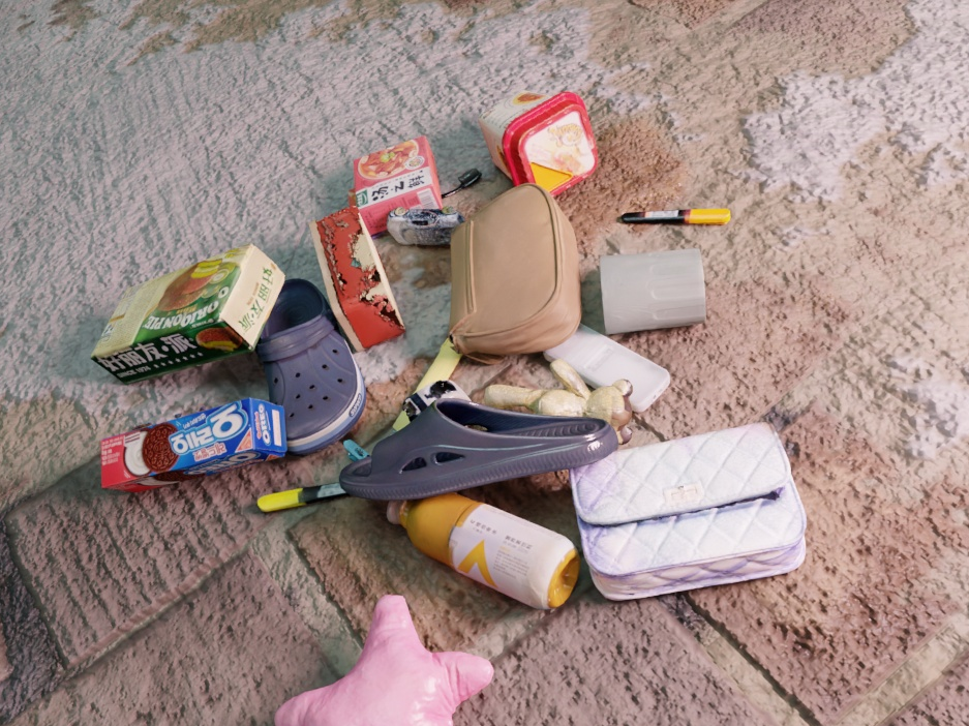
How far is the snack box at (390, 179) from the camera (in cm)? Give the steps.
Opposite edges: (349, 202), (437, 172)
Physical size across the line of sight ≈ 11.9 cm
Size in the image = √((437 - 349)² + (202 - 172)²) = 93 px
Focal length ≈ 950 px
Distance = focal length · physical size / size in the image = 950 · 11.9 / 93 = 121.6 cm
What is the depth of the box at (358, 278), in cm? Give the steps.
Opposite edges: (331, 213), (378, 344)
Physical size across the line of sight ≈ 16.2 cm
Size in the image = √((378 - 331)² + (344 - 213)²) = 139 px
Distance = focal length · physical size / size in the image = 950 · 16.2 / 139 = 110.7 cm
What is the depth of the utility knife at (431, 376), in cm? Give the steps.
Opposite edges: (451, 339), (394, 430)
Physical size across the line of sight ≈ 11.7 cm
Size in the image = √((451 - 394)² + (430 - 339)²) = 107 px
Distance = focal length · physical size / size in the image = 950 · 11.7 / 107 = 103.9 cm
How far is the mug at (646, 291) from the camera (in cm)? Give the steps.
Opposite edges: (600, 292), (705, 292)
Physical size across the line of sight ≈ 11.2 cm
Size in the image = 705 - 600 = 105 px
Distance = focal length · physical size / size in the image = 950 · 11.2 / 105 = 101.3 cm
